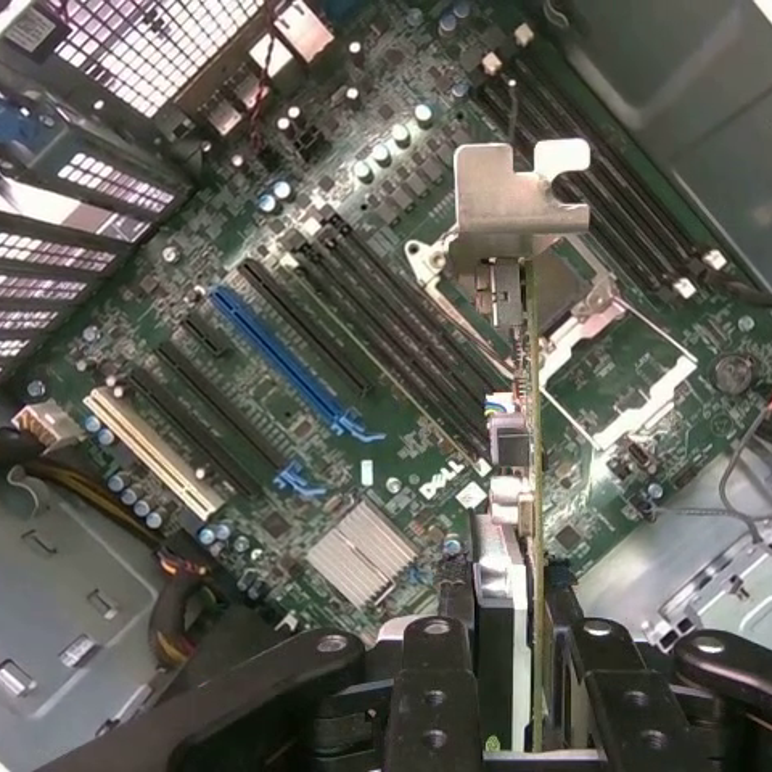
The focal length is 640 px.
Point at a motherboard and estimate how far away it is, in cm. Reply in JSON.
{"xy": [277, 381], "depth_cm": 33.1}
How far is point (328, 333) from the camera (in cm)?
32.7
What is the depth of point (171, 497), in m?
0.335
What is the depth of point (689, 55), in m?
0.240
